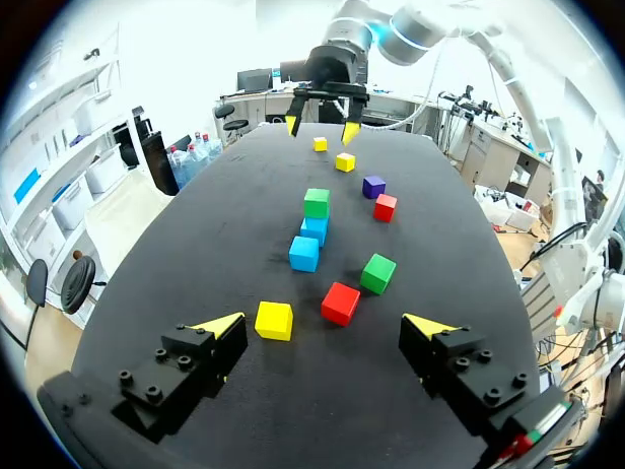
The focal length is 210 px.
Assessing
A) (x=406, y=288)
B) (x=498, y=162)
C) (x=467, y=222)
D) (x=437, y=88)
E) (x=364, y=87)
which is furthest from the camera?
(x=437, y=88)

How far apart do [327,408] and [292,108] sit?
42.9 centimetres

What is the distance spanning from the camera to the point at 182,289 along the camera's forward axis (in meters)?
0.24

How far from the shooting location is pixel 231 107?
2232mm

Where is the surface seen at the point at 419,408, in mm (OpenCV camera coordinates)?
(101, 167, 134)

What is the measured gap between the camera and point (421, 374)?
0.224 feet

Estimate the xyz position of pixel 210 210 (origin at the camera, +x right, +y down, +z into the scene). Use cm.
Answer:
(-19.1, -4.5, 36.7)

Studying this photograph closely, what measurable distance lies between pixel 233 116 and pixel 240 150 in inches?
117.21

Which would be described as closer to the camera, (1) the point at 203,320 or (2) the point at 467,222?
(1) the point at 203,320

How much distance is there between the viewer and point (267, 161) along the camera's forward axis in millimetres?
506

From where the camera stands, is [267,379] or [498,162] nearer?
[267,379]

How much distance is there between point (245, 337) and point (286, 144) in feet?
1.92

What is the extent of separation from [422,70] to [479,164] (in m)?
1.71

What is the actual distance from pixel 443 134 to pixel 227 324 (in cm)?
294.9

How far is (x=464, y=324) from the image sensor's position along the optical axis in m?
0.19

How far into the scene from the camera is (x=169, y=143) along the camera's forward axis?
1.87 m

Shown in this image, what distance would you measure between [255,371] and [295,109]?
39.0cm

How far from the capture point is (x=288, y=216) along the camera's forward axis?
34.5 cm

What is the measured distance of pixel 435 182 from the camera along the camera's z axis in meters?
0.43

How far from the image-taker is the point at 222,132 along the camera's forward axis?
250.5 cm

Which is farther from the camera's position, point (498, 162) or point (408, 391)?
point (498, 162)

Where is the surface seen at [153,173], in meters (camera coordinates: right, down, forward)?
(-1.353, -0.525, 1.392)

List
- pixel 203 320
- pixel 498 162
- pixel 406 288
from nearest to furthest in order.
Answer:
pixel 203 320 < pixel 406 288 < pixel 498 162
